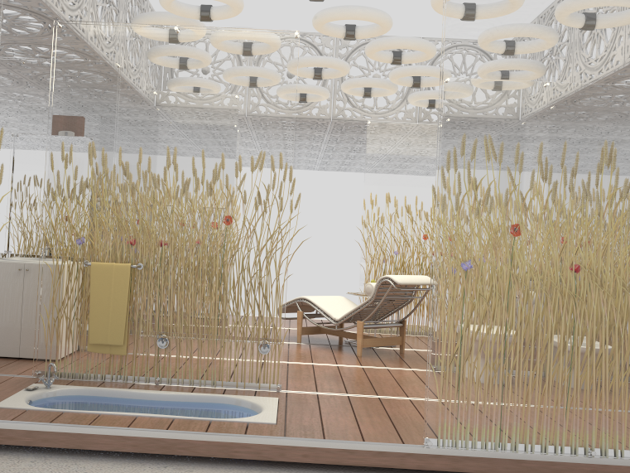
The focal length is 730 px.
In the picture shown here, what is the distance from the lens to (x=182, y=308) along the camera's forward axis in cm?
526

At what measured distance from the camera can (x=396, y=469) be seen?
4199 mm

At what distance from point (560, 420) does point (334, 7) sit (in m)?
3.85

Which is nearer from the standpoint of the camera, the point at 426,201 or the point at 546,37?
the point at 546,37

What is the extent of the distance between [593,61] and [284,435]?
270cm

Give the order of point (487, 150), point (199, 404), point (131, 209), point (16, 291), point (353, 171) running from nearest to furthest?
point (487, 150)
point (199, 404)
point (131, 209)
point (16, 291)
point (353, 171)

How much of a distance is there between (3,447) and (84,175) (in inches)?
78.8

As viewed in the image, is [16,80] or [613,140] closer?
[613,140]

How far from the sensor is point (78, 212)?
5235 millimetres

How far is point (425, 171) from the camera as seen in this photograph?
29.8 ft

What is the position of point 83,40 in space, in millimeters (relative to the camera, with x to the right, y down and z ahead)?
(-1690, -1432, 5242)

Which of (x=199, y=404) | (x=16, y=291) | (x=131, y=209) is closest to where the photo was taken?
(x=199, y=404)

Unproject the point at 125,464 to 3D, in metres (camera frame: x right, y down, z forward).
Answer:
(-1.03, 1.23, 3.95)

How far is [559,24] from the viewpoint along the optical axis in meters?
4.08

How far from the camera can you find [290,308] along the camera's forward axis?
8.24m

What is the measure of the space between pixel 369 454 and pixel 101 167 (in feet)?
9.07

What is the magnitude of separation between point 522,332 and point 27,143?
15.1 ft

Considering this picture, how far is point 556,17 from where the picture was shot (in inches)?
161

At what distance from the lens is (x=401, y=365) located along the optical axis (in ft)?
22.2

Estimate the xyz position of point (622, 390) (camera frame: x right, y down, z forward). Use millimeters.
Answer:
(1653, 829, 4081)

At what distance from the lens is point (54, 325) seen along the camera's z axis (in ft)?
17.2

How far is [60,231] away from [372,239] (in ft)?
15.1

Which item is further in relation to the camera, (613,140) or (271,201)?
(271,201)
